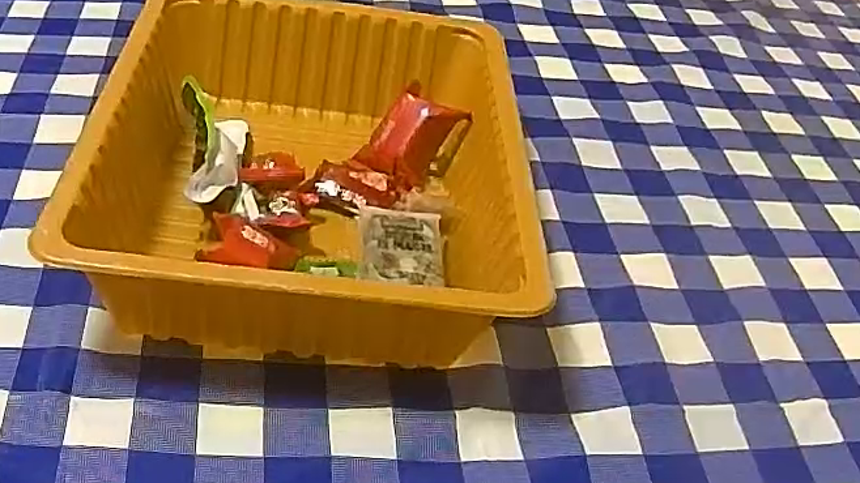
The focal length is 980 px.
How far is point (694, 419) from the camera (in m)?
0.42
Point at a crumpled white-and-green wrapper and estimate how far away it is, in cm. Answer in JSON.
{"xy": [216, 149], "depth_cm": 51.9}
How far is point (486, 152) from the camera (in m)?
0.50
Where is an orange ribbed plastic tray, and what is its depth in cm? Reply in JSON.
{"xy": [135, 209], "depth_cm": 48.2}
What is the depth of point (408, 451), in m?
0.40
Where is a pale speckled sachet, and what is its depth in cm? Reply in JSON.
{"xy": [400, 248], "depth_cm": 47.1}
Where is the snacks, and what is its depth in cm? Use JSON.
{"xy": [315, 202], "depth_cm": 52.2}
